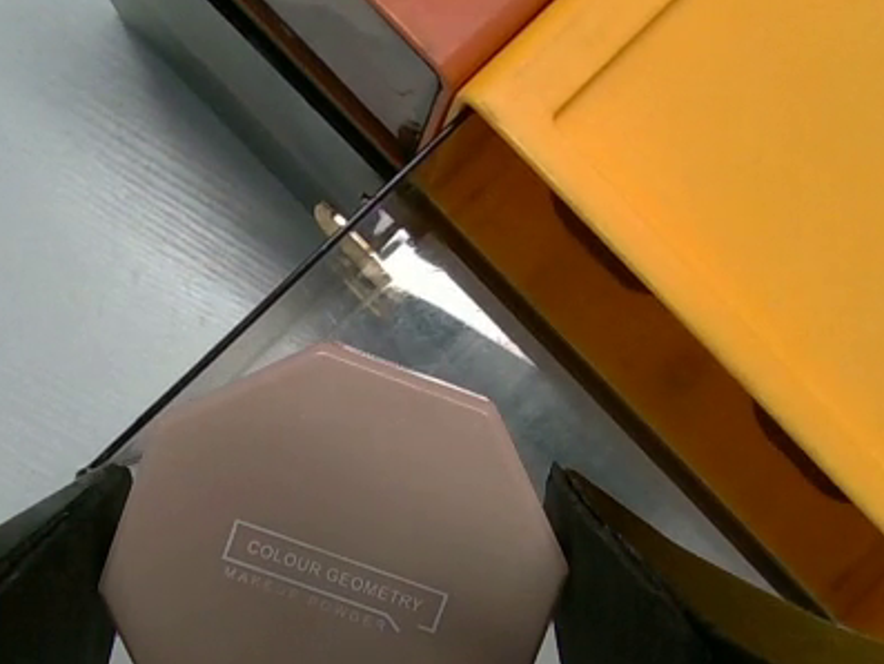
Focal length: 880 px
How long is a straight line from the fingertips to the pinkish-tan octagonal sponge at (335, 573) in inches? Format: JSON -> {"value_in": 1.2}
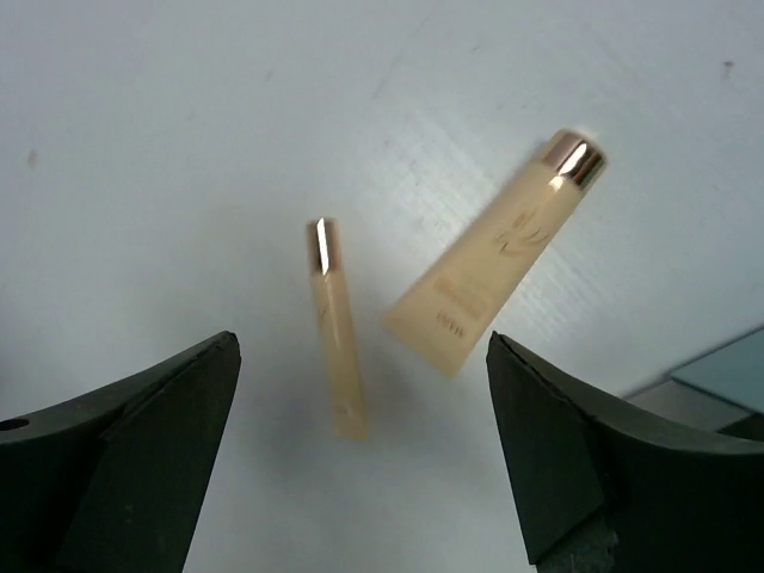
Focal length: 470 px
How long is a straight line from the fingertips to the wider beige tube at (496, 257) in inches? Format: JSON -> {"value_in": 4.8}
